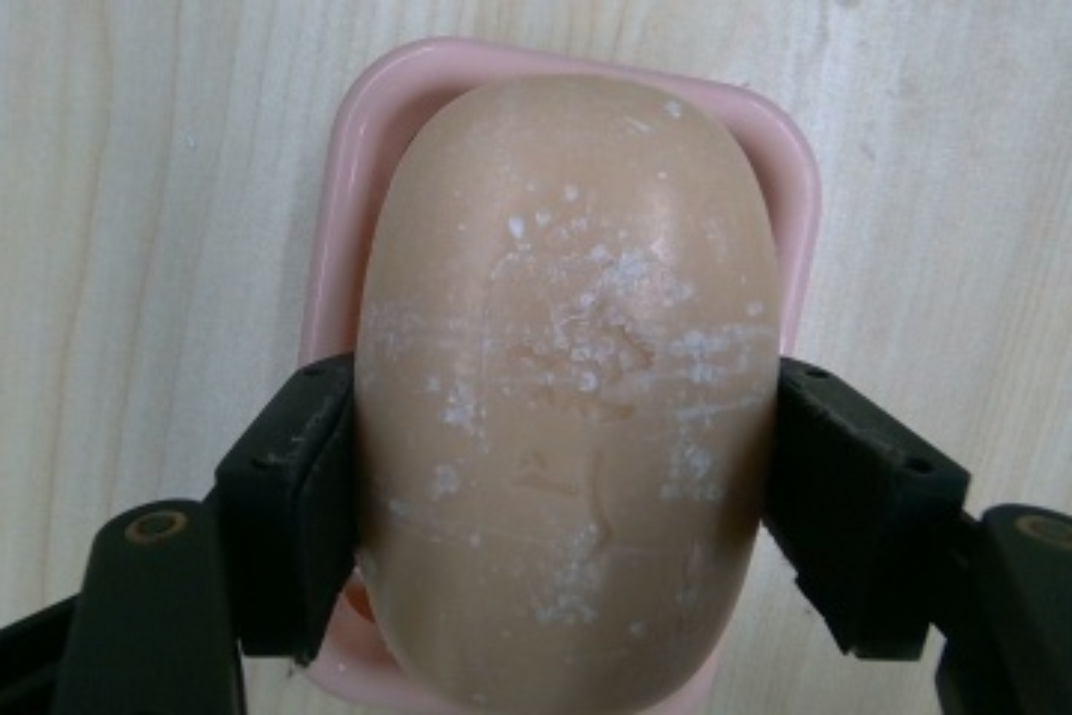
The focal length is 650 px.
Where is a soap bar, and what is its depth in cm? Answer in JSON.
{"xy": [567, 341], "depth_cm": 7.2}
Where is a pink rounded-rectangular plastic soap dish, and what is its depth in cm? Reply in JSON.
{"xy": [433, 70], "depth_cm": 11.8}
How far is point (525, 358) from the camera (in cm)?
7.2
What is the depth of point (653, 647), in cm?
7.8
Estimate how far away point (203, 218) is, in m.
0.140
